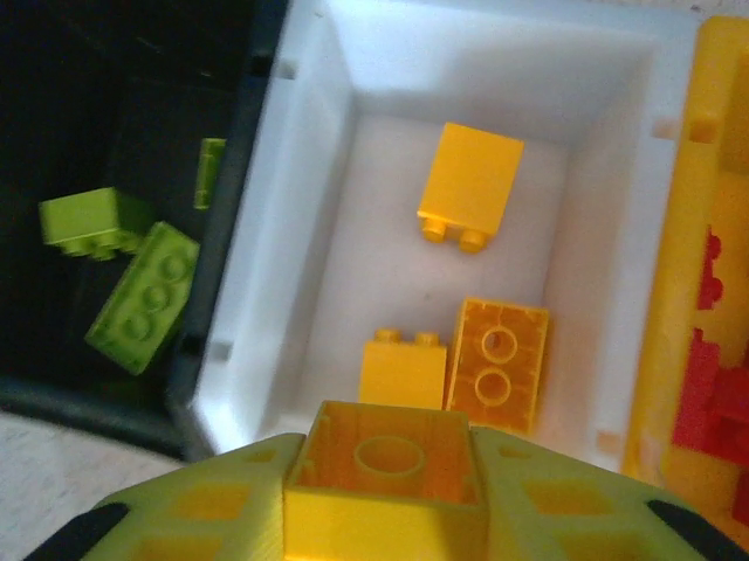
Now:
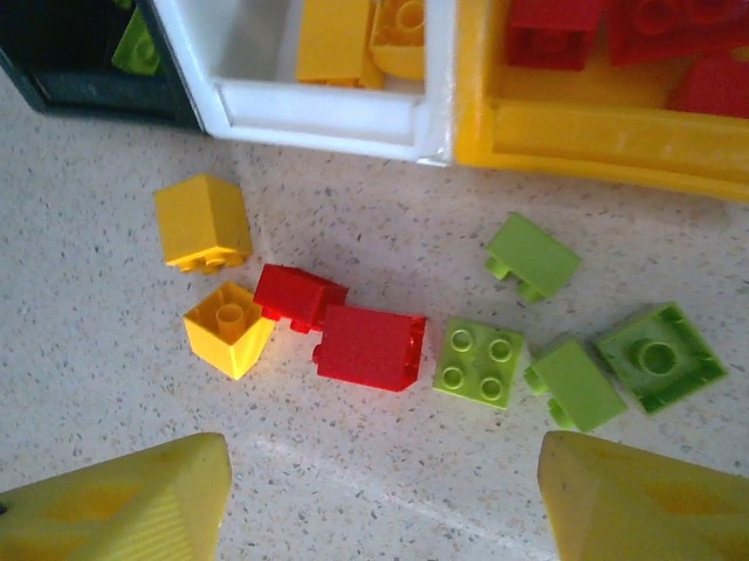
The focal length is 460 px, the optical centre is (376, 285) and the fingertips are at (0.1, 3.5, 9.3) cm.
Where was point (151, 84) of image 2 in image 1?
[147, 417]
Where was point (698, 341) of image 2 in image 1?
out of view
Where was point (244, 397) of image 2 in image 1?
out of view
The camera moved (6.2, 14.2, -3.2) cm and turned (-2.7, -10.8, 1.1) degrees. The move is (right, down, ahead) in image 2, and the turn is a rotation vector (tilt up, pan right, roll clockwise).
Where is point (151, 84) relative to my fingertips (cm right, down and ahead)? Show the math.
Same point in image 1: (147, 417)
Lens distortion: small
With the camera's turn undone = (147, 417) rotated by (2.7, 10.8, -1.1) degrees = (251, 389)
Shift in y = 389 - 84 = 305 px
Pixels from centre = 389 - 285 = 104 px
Depth = (focal length × move down - pixels from centre × move ahead) / shift = (460 × 14.2 - 104 × (-3.2)) / 305 = (6532 - (-332.8)) / 305 = 6864.8 / 305 = 22.5 cm
Right of the camera ≈ -11.1 cm
Down from the camera ≈ -10.0 cm
From the fingertips = (right, down, depth) - fingertips = (-11.1, -10.0, 22.5) - (0.1, 3.5, 9.3) = (-11.2, -13.5, 13.2) cm
Between the fingers? no
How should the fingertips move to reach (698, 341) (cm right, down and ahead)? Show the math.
Same point in image 1: out of view, so can't triangulate
Depth ≈ 16.3 cm
Right of the camera ≈ 11.6 cm
Down from the camera ≈ 2.0 cm
From the fingertips = (right, down, depth) - fingertips = (11.6, 2.0, 16.3) - (0.1, 3.5, 9.3) = (11.5, -1.5, 7.0) cm
Between the fingers? no
